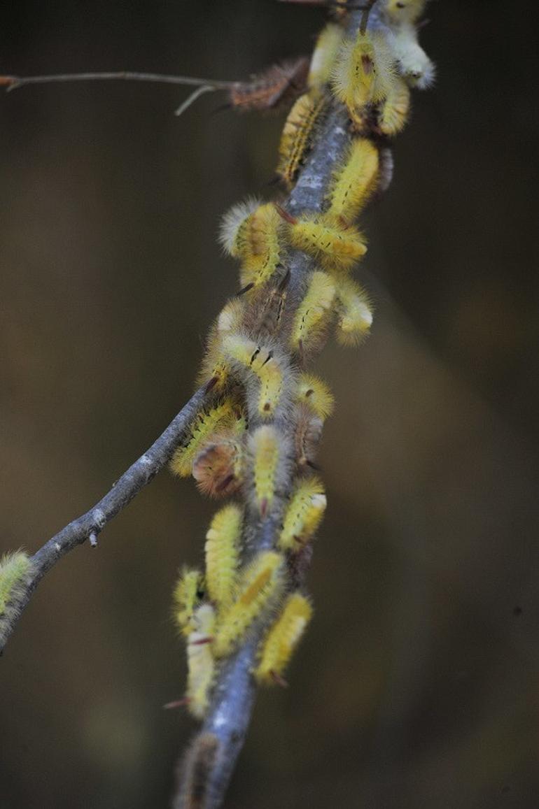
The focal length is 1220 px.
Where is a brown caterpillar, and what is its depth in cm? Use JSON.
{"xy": [299, 134], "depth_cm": 41.1}
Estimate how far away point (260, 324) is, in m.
0.345
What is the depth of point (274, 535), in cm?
30.0
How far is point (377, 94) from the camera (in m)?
0.389
